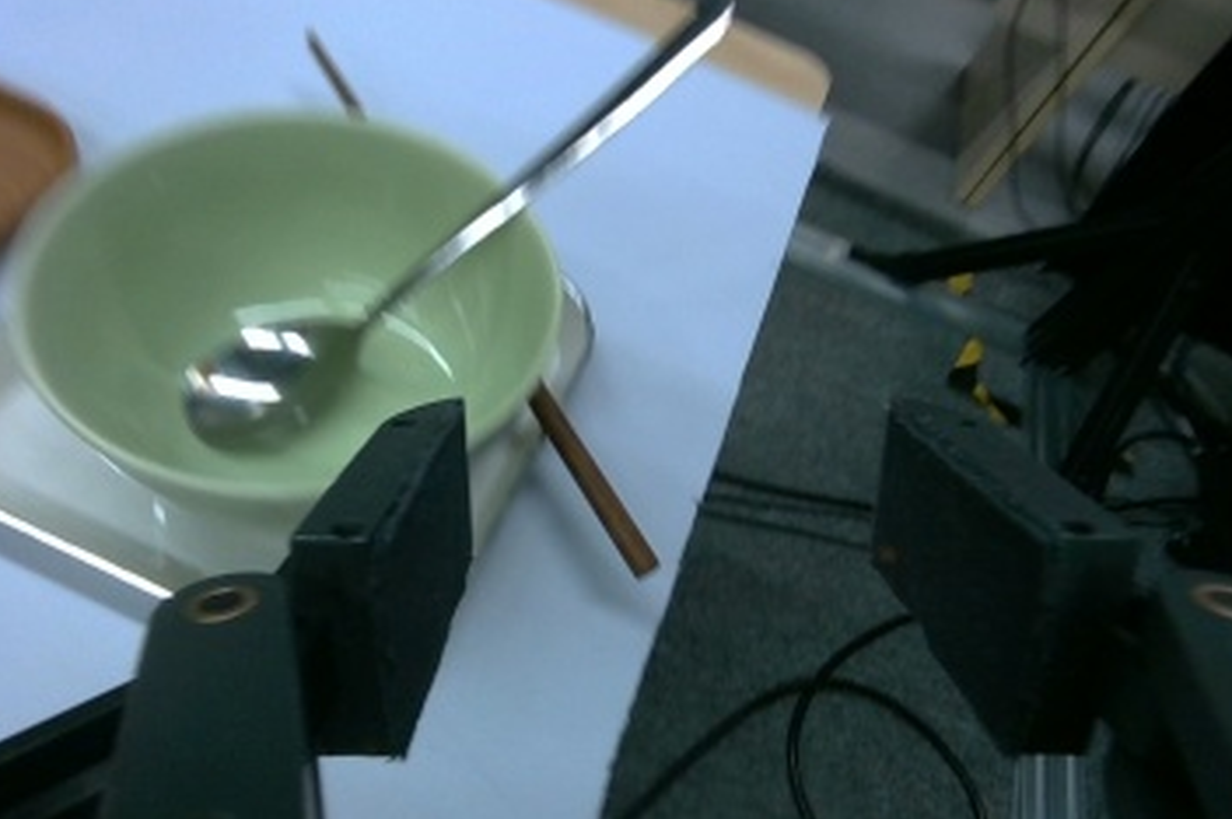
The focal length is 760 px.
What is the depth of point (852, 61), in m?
1.699
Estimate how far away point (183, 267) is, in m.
0.206
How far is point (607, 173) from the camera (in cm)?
32.7
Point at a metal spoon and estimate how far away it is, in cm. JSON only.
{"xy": [264, 379], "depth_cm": 20.9}
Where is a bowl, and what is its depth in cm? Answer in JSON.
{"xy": [253, 222], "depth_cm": 21.5}
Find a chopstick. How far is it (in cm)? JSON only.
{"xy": [603, 502], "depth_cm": 20.8}
